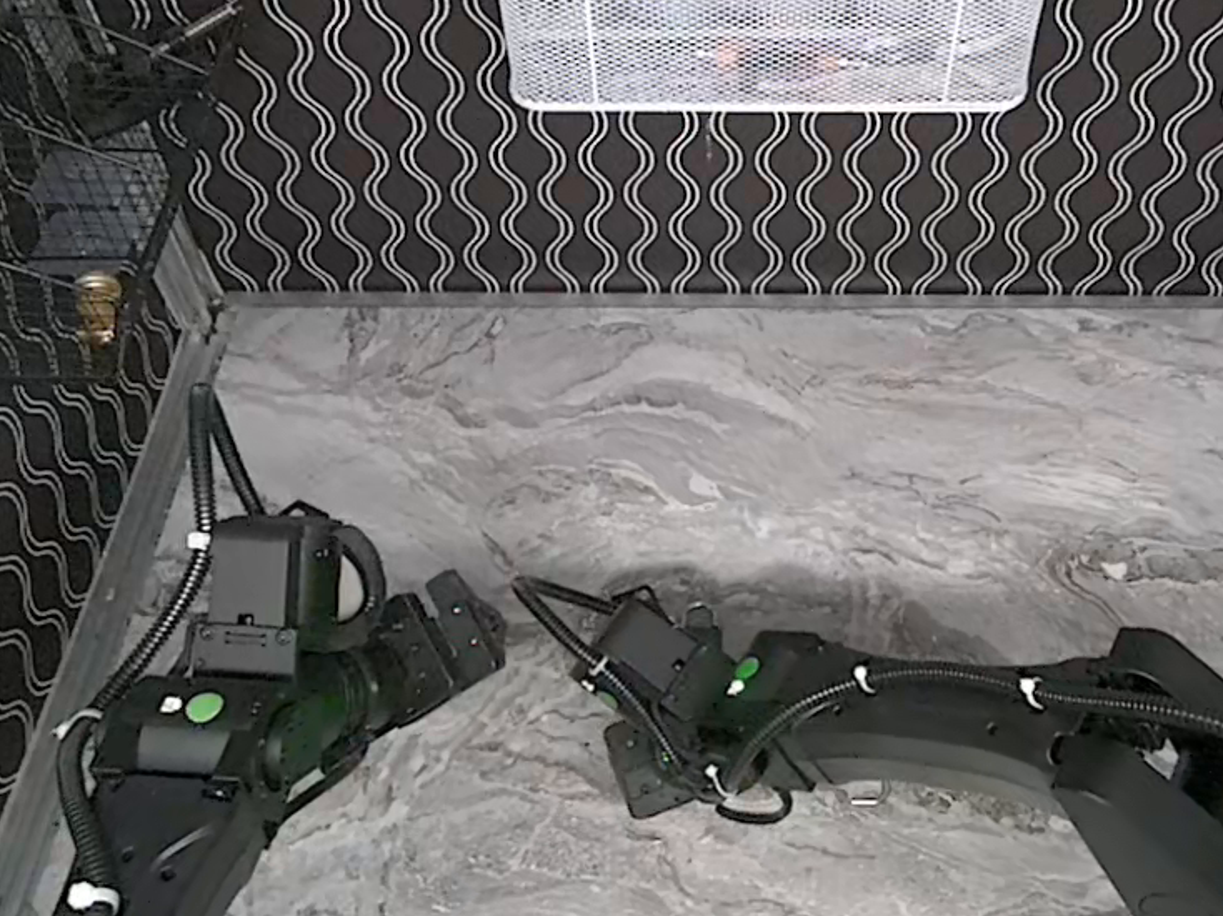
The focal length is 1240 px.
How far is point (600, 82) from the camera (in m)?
0.92
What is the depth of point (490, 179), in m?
1.16
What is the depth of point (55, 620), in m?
1.02
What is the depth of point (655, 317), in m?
1.22
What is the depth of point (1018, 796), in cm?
55.5
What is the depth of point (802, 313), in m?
1.22
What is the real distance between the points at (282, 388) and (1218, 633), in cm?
85.0
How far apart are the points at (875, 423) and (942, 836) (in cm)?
38.3
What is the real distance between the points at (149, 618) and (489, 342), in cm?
38.6
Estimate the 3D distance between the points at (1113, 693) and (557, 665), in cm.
31.4
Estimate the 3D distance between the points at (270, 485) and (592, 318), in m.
0.33
